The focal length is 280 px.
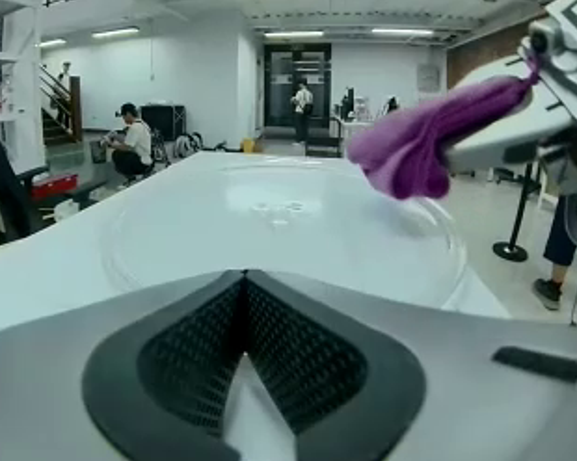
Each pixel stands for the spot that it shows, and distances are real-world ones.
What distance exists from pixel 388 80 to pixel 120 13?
515.8cm

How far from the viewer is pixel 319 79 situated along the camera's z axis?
464.0 centimetres

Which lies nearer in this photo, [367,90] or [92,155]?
[92,155]

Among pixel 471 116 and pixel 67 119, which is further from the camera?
pixel 67 119

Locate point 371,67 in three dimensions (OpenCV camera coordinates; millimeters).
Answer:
(1674, -2935, 4654)

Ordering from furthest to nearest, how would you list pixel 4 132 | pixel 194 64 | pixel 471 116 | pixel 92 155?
pixel 194 64 > pixel 92 155 > pixel 4 132 > pixel 471 116

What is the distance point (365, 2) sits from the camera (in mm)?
3668

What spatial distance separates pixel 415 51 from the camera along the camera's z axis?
451.7cm

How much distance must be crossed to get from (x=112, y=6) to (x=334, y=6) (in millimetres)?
3995

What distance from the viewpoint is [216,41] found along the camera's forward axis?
3.811 m

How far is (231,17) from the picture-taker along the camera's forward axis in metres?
3.613

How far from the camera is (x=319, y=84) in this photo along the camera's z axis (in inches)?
184.84

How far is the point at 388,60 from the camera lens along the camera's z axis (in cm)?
459.4

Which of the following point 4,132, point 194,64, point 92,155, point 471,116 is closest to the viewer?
point 471,116

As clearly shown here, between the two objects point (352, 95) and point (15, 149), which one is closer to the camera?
point (15, 149)

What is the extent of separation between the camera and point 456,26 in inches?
164.83

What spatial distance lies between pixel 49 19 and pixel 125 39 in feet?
5.974

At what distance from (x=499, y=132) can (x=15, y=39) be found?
9.374 ft

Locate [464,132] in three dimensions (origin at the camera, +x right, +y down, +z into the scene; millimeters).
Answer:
(134, -64, 190)

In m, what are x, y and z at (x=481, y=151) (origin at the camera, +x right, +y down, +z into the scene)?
(0.140, -0.047, 0.183)

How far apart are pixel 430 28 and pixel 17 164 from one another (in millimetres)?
6573

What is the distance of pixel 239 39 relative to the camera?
12.483 feet

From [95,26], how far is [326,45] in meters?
4.464
